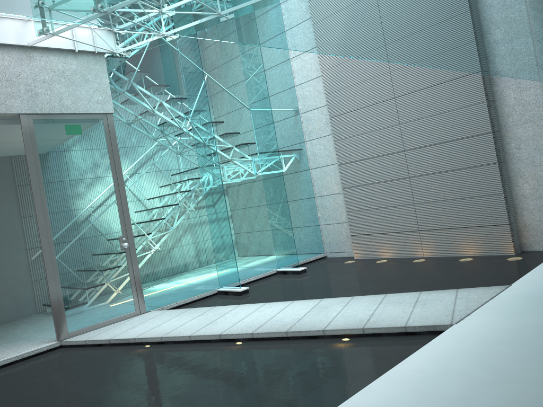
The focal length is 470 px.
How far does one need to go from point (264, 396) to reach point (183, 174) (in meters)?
3.24

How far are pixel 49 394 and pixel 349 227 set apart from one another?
13.2 ft

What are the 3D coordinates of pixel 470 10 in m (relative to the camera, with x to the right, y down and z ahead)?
(1.51, -1.34, 3.56)

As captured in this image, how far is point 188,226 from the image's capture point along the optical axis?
17.1 ft

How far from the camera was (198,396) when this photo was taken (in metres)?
2.54

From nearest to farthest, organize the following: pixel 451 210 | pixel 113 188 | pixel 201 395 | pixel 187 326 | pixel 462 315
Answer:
1. pixel 201 395
2. pixel 462 315
3. pixel 187 326
4. pixel 113 188
5. pixel 451 210

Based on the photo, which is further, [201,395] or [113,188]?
[113,188]

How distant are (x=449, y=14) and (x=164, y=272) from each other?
11.7 ft

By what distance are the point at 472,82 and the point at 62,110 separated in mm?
4024

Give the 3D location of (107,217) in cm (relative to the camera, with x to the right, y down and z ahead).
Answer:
(-160, 29, 461)

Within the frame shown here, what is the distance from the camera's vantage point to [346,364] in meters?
2.62

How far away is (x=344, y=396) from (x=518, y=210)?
134 inches

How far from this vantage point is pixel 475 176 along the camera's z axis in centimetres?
485

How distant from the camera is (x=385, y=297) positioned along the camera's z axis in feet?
12.1

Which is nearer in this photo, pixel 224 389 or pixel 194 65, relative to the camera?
pixel 224 389

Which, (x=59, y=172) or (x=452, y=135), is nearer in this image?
(x=59, y=172)

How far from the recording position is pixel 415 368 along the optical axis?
7.45ft

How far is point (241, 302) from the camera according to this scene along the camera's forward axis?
471 centimetres

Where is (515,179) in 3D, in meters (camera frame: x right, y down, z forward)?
(2.47, -0.08, 4.76)

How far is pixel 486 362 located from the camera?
220cm

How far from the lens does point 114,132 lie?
4.76m

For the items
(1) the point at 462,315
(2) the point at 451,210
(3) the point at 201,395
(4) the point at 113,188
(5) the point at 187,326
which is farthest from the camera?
(2) the point at 451,210

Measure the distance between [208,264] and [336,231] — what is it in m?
2.02
